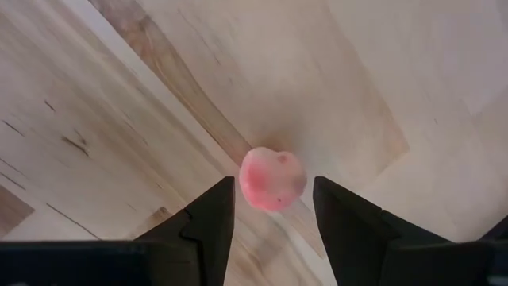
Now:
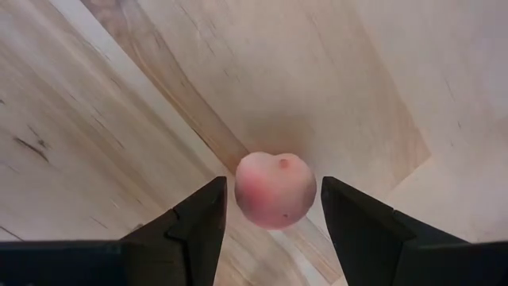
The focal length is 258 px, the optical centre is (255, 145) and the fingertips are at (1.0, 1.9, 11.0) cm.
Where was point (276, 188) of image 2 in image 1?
[274, 179]
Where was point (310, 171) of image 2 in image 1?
[302, 164]
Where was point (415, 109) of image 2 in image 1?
[395, 107]
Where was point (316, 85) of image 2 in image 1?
[307, 88]
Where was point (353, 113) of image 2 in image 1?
[339, 111]
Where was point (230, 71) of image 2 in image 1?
[234, 78]
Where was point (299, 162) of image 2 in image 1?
[294, 157]
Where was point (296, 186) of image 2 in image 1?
[290, 176]
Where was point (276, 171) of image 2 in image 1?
[275, 165]
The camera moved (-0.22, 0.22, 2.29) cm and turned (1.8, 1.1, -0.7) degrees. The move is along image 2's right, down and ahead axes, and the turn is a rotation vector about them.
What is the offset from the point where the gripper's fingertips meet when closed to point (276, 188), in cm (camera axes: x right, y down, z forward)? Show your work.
In image 1: (274, 179)
Lens distortion: small
Without the rotation = (274, 179) rotated by (-1.8, -1.1, 0.7) degrees = (269, 187)
Shift in x = 269 - 276 = -7 px, too small to triangulate
Depth ~ 9.7 cm
Right of the camera = (x - centre x) * depth / focal length = (276 - 255) * 9.7 / 258 = 0.8 cm
Down from the camera = (y - centre y) * depth / focal length = (188 - 145) * 9.7 / 258 = 1.6 cm
From the fingertips = (right, down, depth) - fingertips = (0.8, 1.6, 9.7) - (1.0, 1.9, 11.0) = (-0.2, -0.3, -1.3) cm
Between the fingers? yes
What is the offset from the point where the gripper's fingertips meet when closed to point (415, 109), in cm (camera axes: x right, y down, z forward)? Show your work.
In image 1: (395, 107)
Lens distortion: small
Without the rotation = (395, 107) rotated by (-1.8, -1.1, 0.7) degrees = (389, 117)
Shift in x = 389 - 415 = -26 px
Pixels from centre = 389 - 255 = 134 px
Depth = (focal length * move right - pixels from centre * move ahead) / shift = (258 * (-0.22) - 134 * 2.29) / (-26) = (-56.76 - 306.86) / (-26) = -363.62 / (-26) = 14.0 cm
Right of the camera = (x - centre x) * depth / focal length = (415 - 255) * 14.0 / 258 = 8.7 cm
Down from the camera = (y - centre y) * depth / focal length = (109 - 145) * 14.0 / 258 = -2.0 cm
From the fingertips = (right, down, depth) - fingertips = (8.7, -2.0, 14.0) - (1.0, 1.9, 11.0) = (7.7, -3.9, 3.0) cm
Between the fingers? no
